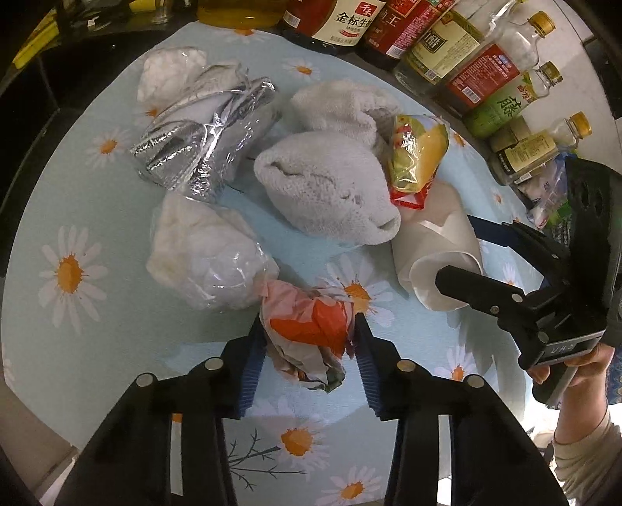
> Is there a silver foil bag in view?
Yes
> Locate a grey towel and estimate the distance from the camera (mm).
(326, 187), 98 mm
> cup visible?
Yes
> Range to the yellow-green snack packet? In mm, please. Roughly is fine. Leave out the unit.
126
